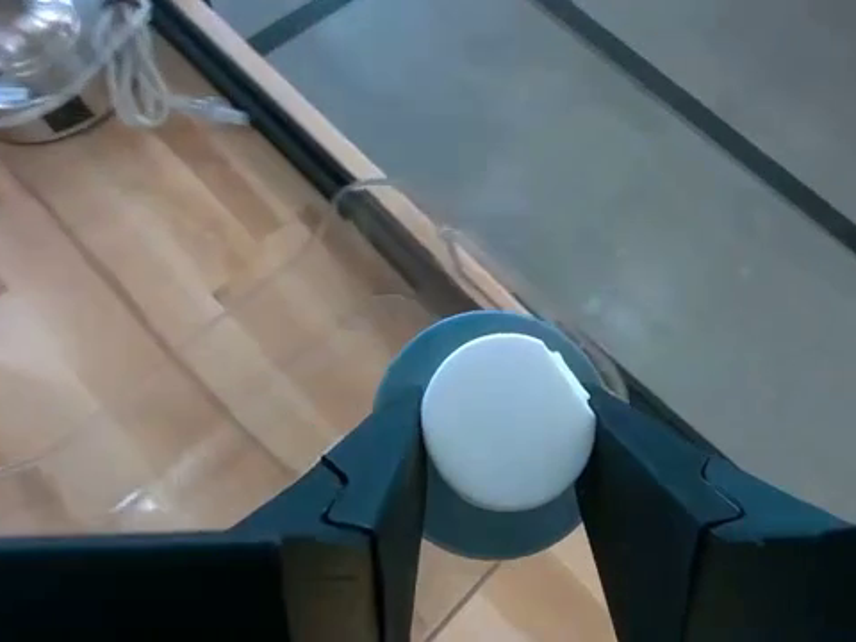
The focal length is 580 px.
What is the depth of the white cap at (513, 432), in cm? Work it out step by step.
Physical size ≈ 2.6 cm
Endpoints: (455, 352), (557, 494)
Size in the image = √((557 − 455)² + (494 − 352)²) = 175 px
Distance from the camera = focal length × physical size ÷ size in the image = 580 × 2.6 ÷ 175 = 8.6 cm
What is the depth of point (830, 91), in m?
1.57
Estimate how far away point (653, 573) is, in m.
0.07
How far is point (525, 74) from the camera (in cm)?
151.3
